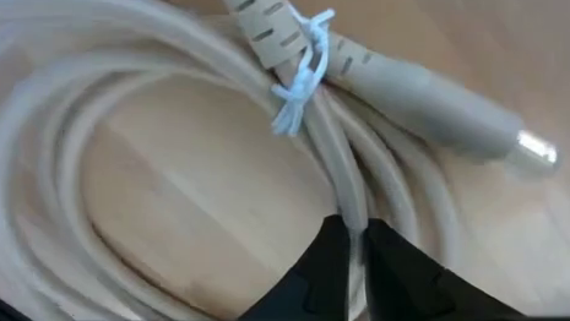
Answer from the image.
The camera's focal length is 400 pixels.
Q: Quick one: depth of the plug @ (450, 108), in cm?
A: 8.8
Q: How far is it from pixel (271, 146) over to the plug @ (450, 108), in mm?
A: 50
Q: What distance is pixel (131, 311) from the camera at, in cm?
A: 16.3
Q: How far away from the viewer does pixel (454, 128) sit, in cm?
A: 8.9
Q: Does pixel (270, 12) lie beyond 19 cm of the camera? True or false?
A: false
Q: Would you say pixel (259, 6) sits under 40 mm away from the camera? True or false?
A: false
